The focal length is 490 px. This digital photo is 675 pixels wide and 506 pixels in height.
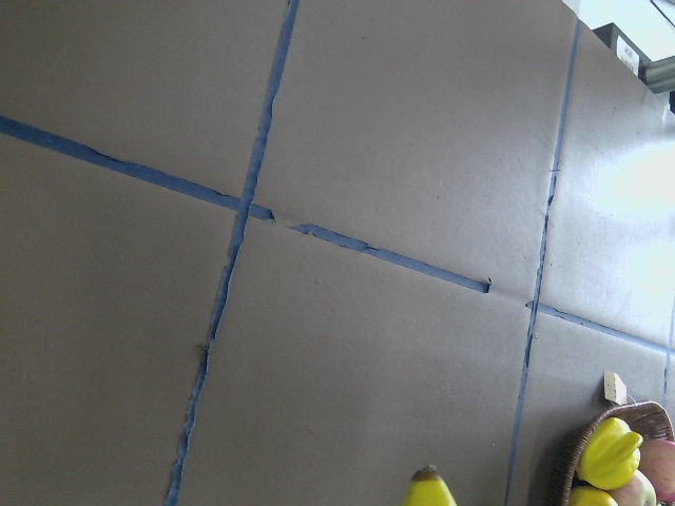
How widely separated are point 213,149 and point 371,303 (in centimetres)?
19.4

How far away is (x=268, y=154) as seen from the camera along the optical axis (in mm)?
390

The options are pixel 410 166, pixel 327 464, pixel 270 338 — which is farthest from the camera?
pixel 410 166

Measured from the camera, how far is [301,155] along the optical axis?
1.337 ft

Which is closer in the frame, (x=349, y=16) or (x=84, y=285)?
(x=84, y=285)

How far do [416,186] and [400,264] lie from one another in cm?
8.0

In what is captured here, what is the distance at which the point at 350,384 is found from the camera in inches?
17.12

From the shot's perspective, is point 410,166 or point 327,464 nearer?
point 327,464

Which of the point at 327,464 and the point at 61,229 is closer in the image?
the point at 61,229

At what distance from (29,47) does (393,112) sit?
29.6cm

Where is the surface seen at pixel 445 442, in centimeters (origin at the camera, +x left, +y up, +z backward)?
(-11.0, -19.2, -50.4)

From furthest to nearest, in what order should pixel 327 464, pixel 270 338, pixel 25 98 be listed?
1. pixel 327 464
2. pixel 270 338
3. pixel 25 98

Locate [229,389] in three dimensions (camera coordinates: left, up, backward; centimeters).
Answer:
(8.2, -10.1, -36.9)

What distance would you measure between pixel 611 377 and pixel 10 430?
2.338ft

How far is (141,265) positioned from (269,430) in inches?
6.43

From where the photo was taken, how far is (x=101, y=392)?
318 mm

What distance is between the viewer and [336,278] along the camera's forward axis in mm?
427

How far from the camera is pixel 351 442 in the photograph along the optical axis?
0.435 meters

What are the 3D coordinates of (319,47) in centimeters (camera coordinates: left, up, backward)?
(1.6, 17.8, -41.9)

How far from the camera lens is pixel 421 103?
48.8cm

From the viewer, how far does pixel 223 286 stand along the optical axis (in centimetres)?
36.6

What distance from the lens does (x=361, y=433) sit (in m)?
0.441

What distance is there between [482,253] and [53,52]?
430 mm
